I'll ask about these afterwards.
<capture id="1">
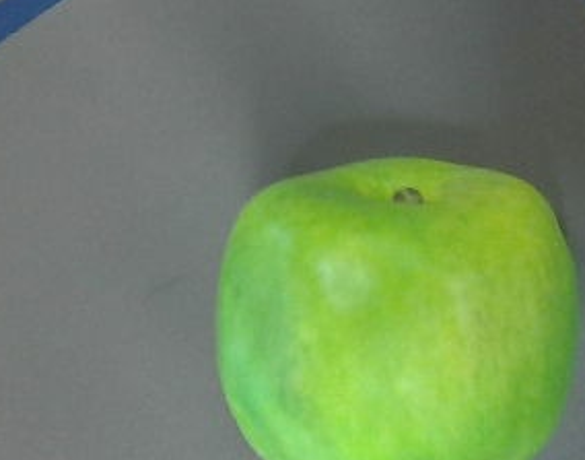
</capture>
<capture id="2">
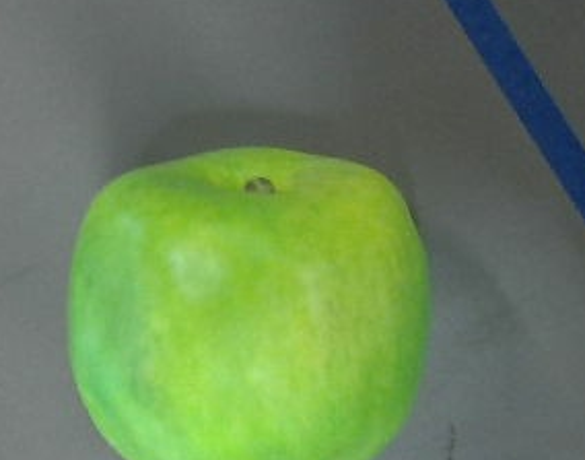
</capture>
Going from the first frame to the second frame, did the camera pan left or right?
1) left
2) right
2
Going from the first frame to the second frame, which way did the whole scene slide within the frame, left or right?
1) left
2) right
1
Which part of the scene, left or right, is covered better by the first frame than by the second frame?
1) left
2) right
1
